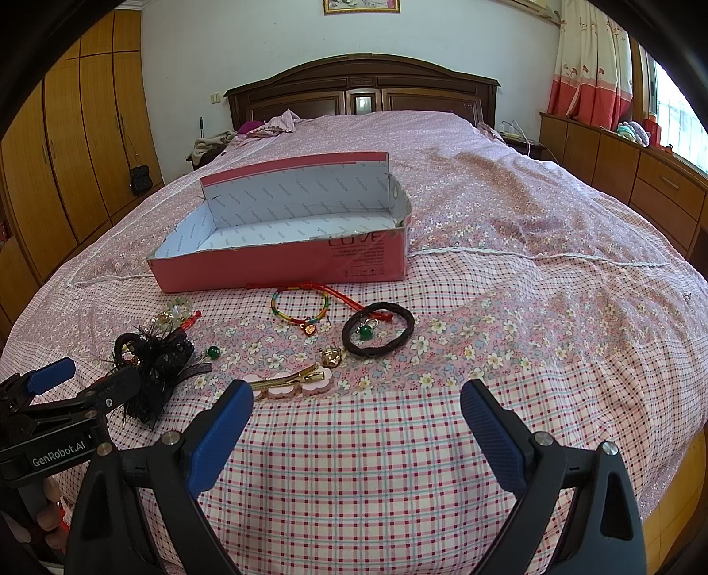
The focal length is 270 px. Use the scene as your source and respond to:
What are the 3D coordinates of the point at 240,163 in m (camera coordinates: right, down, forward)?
(-0.421, -0.529, 0.842)

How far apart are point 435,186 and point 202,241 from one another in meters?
0.373

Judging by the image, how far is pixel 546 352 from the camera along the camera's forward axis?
0.487ft

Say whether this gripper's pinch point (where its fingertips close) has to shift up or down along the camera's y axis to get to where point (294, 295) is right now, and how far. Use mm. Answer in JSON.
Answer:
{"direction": "up", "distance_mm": 46}

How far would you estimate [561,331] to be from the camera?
0.550 ft

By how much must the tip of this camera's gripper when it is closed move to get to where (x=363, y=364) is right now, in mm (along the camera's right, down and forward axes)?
(5, 0, 42)

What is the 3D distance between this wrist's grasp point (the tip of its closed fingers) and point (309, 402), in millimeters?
38

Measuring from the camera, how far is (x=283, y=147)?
103.7cm

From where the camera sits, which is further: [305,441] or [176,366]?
[176,366]

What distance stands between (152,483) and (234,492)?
0.294 feet

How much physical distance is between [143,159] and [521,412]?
2.704m

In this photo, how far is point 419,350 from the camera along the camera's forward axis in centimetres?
16.7

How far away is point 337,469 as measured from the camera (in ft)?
0.388

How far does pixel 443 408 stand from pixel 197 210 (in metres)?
0.378

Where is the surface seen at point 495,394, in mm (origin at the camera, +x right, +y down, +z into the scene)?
(82, 51, 137)

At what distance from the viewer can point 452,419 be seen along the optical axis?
0.430ft

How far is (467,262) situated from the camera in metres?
0.237

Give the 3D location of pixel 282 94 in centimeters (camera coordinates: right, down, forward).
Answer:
(-52.3, -153.9, 147.3)

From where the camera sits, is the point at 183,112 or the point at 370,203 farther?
the point at 183,112

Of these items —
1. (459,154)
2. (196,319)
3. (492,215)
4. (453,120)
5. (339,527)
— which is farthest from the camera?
(453,120)

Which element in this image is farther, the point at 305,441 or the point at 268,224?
the point at 268,224

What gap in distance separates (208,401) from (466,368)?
0.165 meters

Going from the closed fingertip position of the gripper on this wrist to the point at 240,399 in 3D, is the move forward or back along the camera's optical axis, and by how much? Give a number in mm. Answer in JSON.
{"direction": "back", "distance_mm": 36}

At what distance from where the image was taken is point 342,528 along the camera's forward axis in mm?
99

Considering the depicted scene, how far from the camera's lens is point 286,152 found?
87.5 cm

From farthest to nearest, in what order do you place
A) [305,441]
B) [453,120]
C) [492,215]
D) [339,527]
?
[453,120] > [492,215] > [305,441] > [339,527]

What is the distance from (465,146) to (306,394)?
3.218ft
